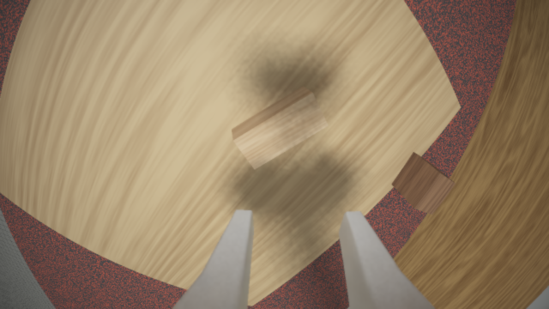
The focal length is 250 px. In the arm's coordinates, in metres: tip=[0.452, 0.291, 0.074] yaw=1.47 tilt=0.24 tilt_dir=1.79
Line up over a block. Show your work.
Block: pixel (279, 127)
Spot straight below the gripper: (265, 142)
Gap right in the picture ~ 0.009 m
Gap up in the picture ~ 0.010 m
Picture right, in the arm's axes = (cos(yaw), sin(yaw)) = (cos(1.47), sin(1.47)) = (0.101, 0.995)
Picture up, in the arm's axes = (-sin(yaw), cos(yaw)) = (-0.995, 0.101)
Move = gap right * picture right + gap up * picture up = 0.009 * (0.101, 0.995) + 0.010 * (-0.995, 0.101) = (-0.009, 0.010) m
Target = tip + move = (0.452, 0.291) + (-0.009, 0.010) = (0.443, 0.301) m
Distance to move = sqrt((-0.009)**2 + 0.010**2) = 0.013 m
Lined up to begin with (within 0.02 m)? 0.013 < 0.02, so yes
